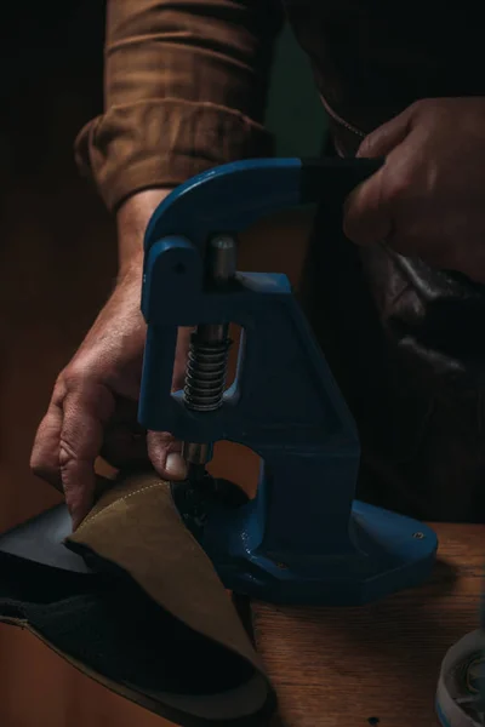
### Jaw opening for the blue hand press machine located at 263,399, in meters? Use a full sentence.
The width across the blue hand press machine located at 263,399 works out to 0.108 meters.

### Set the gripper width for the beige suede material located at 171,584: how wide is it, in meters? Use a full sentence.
Width-wise, the beige suede material located at 171,584 comes in at 0.093 meters.

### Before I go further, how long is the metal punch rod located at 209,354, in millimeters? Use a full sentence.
From one end to the other, the metal punch rod located at 209,354 is roughly 134 millimeters.

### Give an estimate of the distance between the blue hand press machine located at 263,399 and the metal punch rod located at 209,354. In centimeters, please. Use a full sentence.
In the real scene, the blue hand press machine located at 263,399 and the metal punch rod located at 209,354 are separated by 4.8 centimeters, point to point.

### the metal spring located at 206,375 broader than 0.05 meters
No.

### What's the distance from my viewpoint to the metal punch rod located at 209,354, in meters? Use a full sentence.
The camera sees the metal punch rod located at 209,354 at a depth of 0.811 meters.

